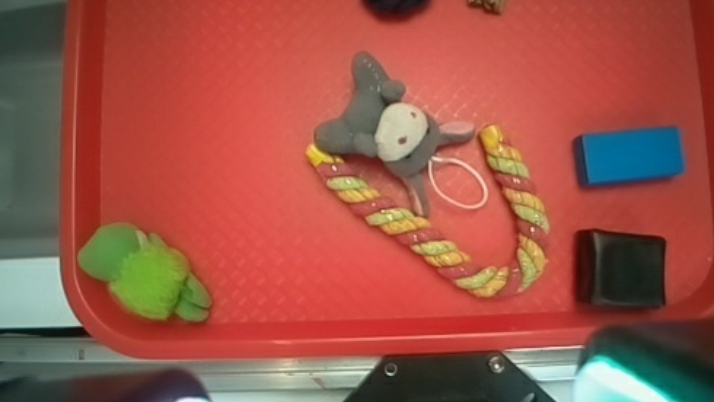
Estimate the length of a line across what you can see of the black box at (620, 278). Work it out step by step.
Physical size ≈ 4.5 cm
Edge pixels: (620, 233), (620, 306)
Size in the image = 306 − 233 = 73 px
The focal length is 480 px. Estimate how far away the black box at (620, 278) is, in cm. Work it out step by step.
Depth = focal length × physical size ÷ size in the image = 480 × 4.5 ÷ 73 = 29.6 cm
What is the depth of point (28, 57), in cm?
32.1
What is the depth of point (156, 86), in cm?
31.3
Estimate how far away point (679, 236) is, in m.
0.32
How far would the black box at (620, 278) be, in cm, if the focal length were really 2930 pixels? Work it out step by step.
Depth = focal length × physical size ÷ size in the image = 2930 × 4.5 ÷ 73 = 180.6 cm
